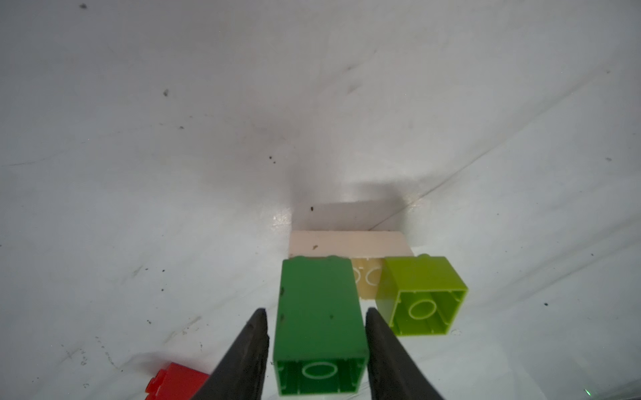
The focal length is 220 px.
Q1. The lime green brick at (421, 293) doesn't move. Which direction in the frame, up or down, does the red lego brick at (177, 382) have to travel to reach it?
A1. Up.

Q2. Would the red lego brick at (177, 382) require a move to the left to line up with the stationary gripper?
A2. No.

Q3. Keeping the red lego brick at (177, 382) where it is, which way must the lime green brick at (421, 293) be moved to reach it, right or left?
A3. Left.

